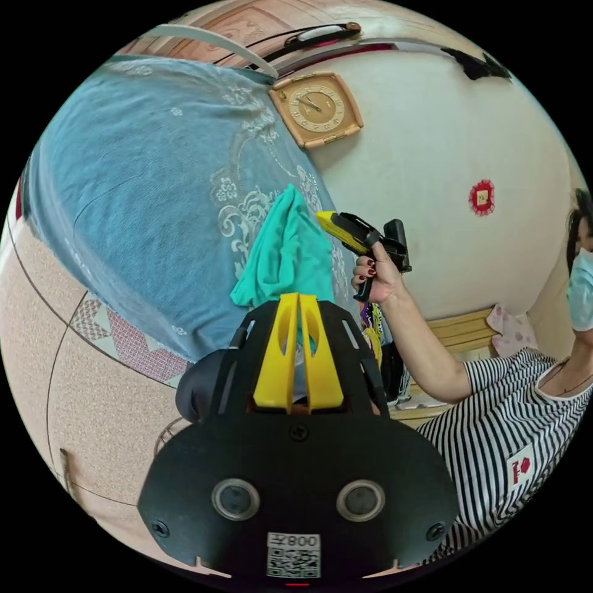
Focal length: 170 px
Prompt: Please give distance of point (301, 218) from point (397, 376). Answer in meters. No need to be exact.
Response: About 2.33 m apart.

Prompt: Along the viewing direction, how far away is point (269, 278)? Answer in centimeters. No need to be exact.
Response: About 41 cm.

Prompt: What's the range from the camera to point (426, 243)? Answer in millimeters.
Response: Looks like 1814 mm.

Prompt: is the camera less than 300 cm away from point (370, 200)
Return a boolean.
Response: true

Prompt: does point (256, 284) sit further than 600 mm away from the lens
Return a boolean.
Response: false

